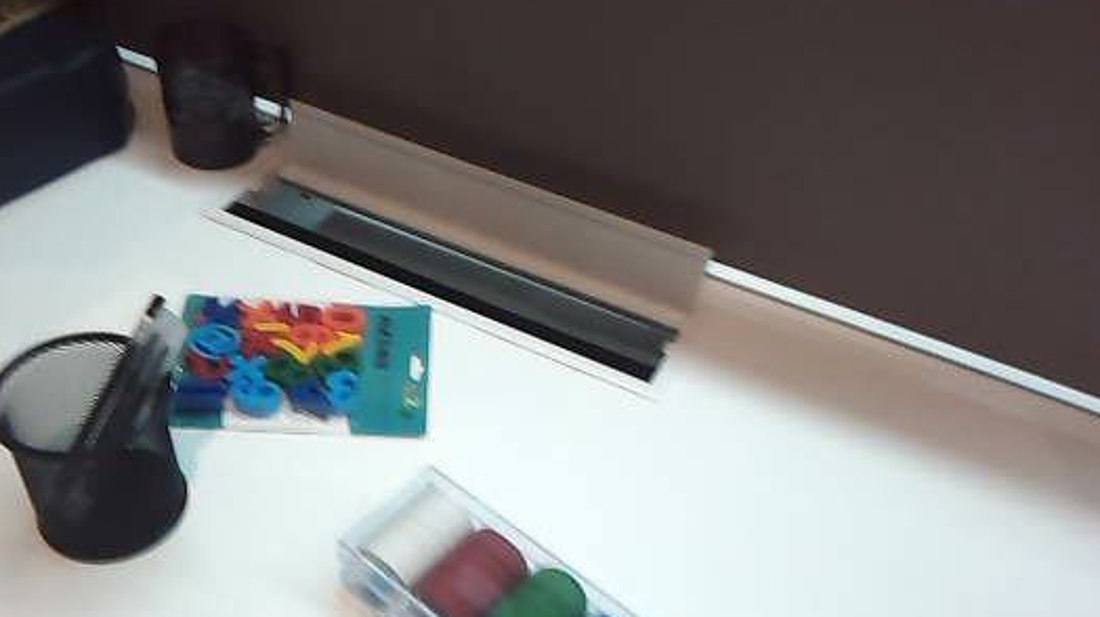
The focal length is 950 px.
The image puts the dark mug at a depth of 0.755 meters.
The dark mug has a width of 0.103 meters.
